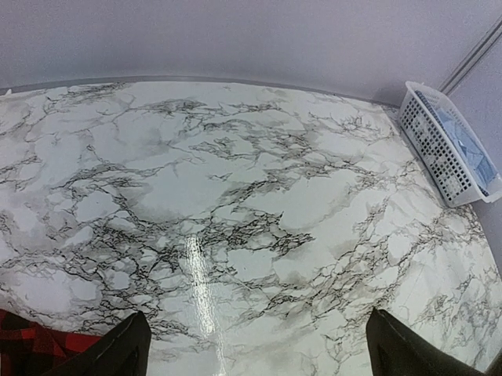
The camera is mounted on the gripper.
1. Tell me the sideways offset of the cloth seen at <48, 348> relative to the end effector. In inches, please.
Close to 7.6in left.
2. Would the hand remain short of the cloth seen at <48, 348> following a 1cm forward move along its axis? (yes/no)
Yes
